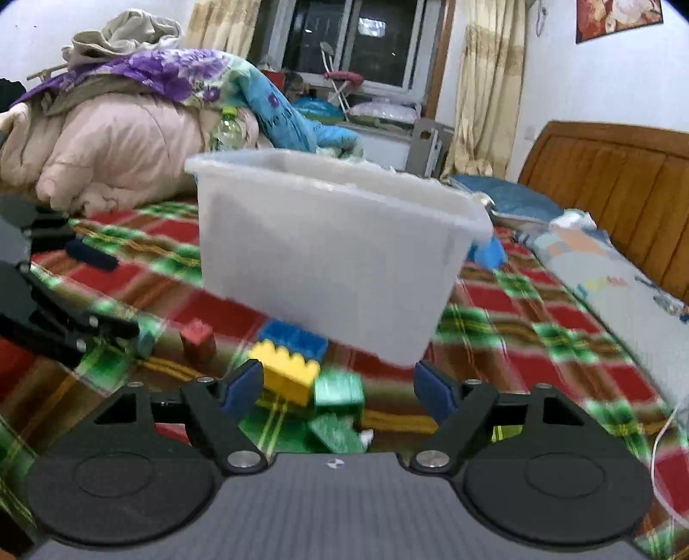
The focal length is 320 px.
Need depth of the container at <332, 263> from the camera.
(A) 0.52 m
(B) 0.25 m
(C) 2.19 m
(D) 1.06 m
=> B
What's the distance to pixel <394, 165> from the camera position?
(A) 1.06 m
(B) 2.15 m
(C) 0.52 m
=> B
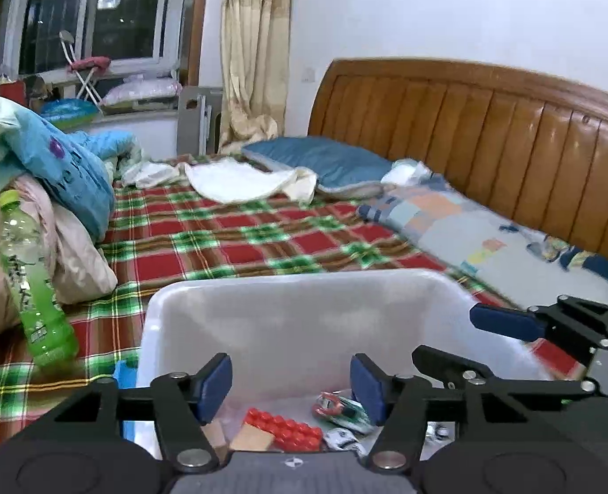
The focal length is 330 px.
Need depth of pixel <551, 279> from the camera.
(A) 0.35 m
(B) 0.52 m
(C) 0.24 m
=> B
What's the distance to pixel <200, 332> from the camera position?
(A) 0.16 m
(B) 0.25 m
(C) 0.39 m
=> B
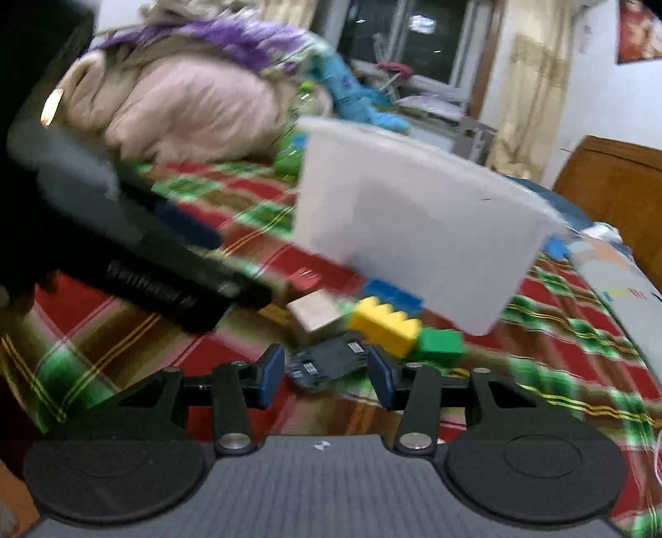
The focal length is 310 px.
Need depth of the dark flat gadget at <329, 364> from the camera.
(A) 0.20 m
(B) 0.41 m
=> A
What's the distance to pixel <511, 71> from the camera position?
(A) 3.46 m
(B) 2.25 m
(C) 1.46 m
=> C
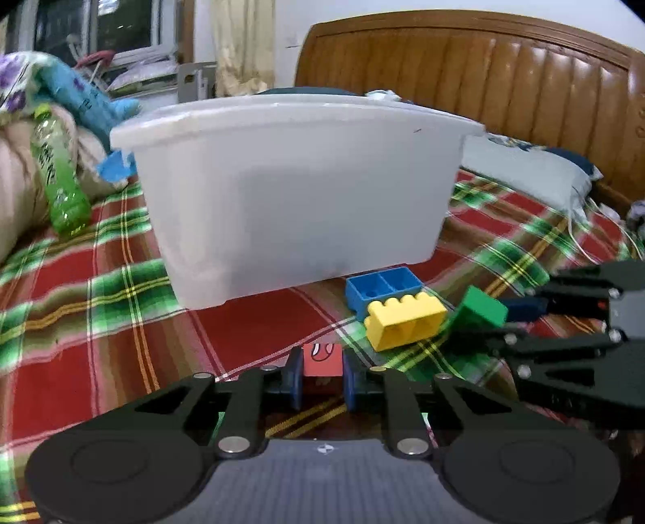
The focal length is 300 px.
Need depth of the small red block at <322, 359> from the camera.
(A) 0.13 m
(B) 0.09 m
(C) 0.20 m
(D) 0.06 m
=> A
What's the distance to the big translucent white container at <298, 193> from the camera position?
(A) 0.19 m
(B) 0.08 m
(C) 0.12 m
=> A
